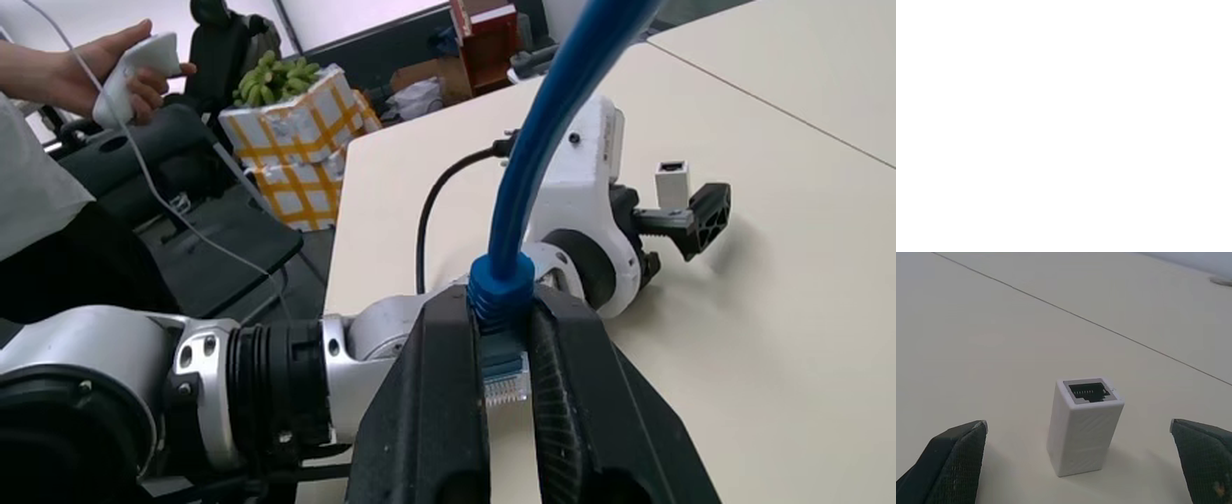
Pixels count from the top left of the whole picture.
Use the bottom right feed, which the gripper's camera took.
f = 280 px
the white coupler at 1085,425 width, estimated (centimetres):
2.4
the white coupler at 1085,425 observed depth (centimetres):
9.5
